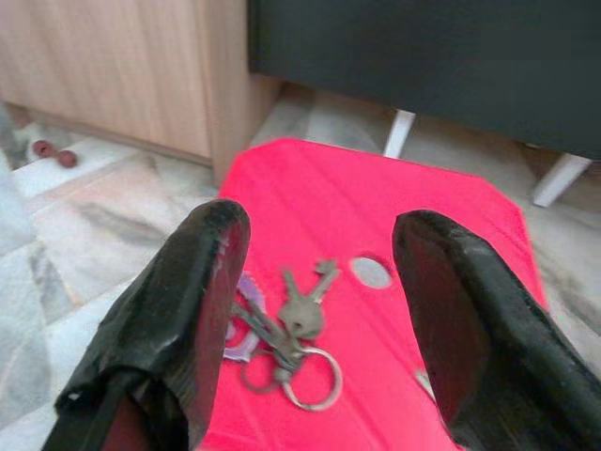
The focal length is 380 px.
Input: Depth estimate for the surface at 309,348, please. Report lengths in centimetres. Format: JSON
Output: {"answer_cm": 22.7}
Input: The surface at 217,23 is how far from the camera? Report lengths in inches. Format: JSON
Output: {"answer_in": 25.6}
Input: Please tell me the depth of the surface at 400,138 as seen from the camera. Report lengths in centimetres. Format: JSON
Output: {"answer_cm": 96.8}
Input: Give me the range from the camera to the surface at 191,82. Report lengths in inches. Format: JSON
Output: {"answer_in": 27.5}
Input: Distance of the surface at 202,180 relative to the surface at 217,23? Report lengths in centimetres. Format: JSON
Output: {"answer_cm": 38.0}
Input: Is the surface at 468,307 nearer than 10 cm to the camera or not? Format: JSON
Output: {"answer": true}
